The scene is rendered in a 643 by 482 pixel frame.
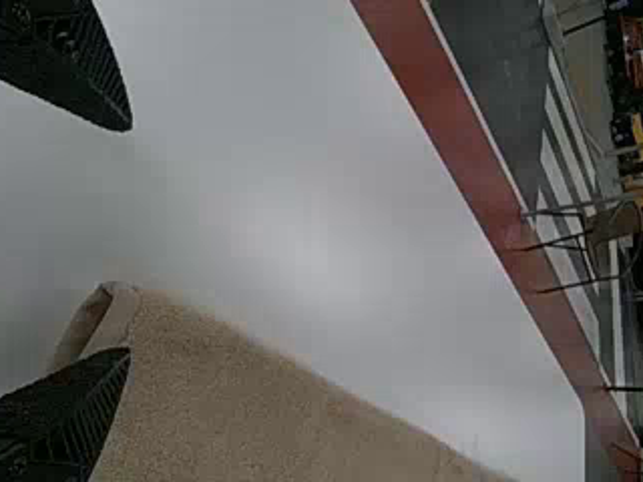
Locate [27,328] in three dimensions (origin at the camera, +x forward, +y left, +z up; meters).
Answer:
(0.206, 0.144, -0.043)

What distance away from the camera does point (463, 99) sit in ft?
9.971

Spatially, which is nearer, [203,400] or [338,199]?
[203,400]

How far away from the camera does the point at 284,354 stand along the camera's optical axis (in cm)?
32.5

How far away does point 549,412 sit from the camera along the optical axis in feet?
2.592

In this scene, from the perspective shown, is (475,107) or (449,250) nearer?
(449,250)

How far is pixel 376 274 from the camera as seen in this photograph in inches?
17.43

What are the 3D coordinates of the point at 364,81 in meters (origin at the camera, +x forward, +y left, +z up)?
(0.483, -0.047, 0.177)

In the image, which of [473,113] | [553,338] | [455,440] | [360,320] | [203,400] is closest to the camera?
[203,400]

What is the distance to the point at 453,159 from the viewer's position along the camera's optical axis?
8.932ft

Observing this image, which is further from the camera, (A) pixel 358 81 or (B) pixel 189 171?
(A) pixel 358 81

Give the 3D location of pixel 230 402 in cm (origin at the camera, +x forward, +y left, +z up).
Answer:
(27.6, 5.9, -10.3)

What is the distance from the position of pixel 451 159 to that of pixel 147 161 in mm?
2636

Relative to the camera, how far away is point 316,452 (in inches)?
12.87

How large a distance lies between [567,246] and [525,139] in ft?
3.824

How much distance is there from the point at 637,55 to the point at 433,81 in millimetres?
7417

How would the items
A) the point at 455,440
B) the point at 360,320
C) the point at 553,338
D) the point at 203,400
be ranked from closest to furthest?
the point at 203,400 → the point at 360,320 → the point at 455,440 → the point at 553,338

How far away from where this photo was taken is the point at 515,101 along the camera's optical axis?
4067mm

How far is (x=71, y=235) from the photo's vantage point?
228 mm

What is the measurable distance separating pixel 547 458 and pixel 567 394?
19.3 centimetres

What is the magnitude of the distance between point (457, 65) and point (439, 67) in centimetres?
33.4

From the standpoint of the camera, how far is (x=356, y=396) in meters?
0.379

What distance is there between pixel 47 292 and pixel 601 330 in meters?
6.230
